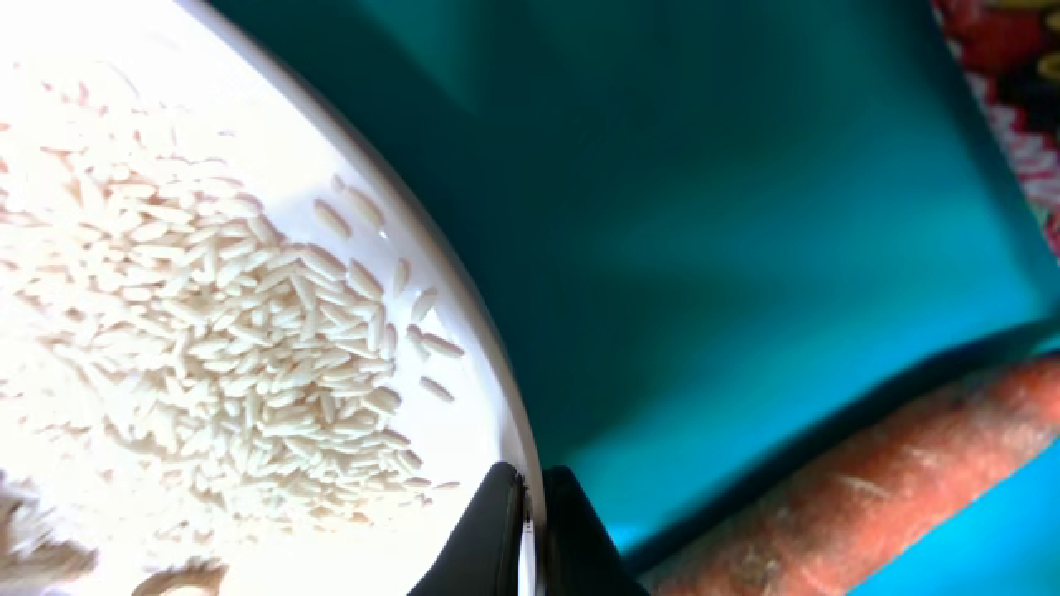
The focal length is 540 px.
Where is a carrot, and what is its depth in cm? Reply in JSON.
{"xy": [830, 527], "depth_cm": 10.0}
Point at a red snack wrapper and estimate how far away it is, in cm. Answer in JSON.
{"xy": [1002, 32], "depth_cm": 6.3}
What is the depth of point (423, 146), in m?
0.078
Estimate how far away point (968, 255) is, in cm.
8.0
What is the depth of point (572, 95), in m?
0.073
